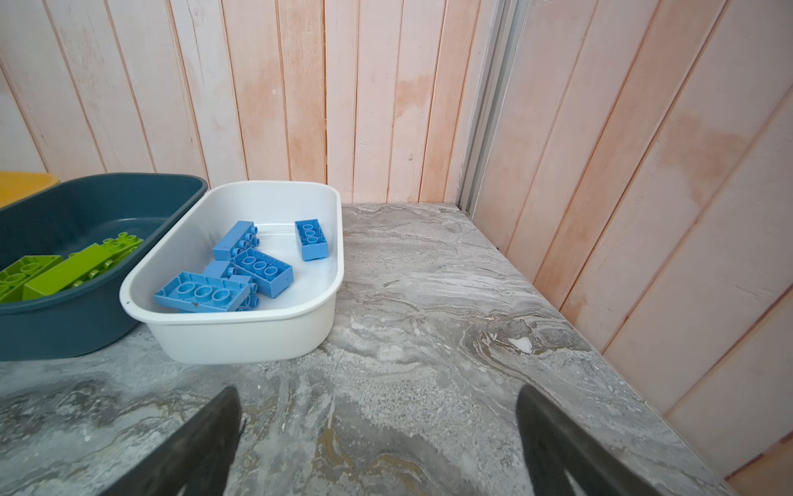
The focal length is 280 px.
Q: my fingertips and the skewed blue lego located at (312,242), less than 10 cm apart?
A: No
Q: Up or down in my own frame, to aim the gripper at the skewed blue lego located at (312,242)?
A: down
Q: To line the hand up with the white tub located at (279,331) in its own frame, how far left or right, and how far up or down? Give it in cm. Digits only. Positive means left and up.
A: [7.7, -6.0]
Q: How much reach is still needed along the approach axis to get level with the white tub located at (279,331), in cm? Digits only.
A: 9.6
